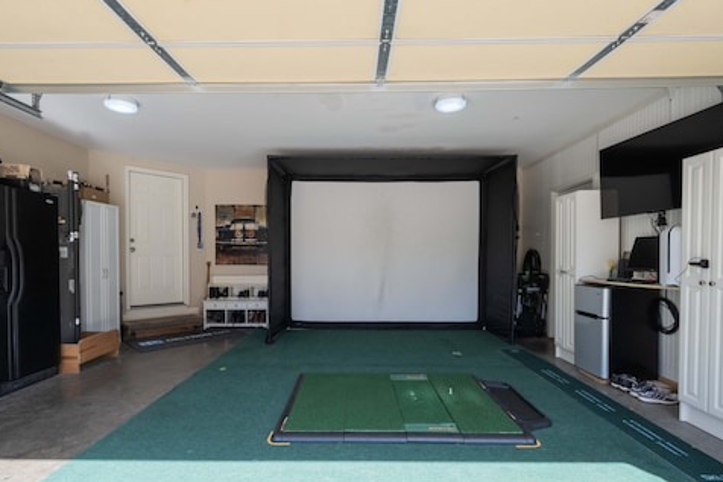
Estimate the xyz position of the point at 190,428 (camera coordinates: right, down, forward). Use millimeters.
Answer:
(-1317, 1441, 2890)

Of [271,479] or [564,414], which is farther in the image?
[564,414]

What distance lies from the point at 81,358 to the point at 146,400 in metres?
1.54

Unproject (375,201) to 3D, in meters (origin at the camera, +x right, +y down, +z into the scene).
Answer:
(0.25, -0.68, 7.05)

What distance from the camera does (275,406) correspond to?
3319 mm

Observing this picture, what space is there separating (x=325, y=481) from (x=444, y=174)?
5508 millimetres

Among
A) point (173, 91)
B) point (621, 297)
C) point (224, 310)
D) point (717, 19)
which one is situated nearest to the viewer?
point (717, 19)

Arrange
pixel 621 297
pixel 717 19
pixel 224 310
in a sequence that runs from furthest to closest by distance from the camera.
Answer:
pixel 224 310
pixel 621 297
pixel 717 19

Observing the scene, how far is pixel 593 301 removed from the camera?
4.13 metres

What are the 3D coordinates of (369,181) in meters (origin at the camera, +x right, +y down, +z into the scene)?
(0.14, -1.04, 7.08)

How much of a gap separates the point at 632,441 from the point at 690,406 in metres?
0.73

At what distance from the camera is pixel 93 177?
6.23 m

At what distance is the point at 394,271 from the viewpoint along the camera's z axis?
7.00 m

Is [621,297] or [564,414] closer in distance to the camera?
[564,414]

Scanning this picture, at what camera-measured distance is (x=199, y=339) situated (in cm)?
595

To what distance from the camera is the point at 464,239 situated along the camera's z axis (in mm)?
7031

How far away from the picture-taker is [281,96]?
159 inches

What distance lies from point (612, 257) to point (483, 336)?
239 centimetres

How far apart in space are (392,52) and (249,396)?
3098 millimetres

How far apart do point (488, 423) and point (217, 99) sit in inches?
154

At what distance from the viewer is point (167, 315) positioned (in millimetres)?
6639

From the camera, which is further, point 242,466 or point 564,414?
point 564,414

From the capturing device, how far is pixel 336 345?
5.65 m
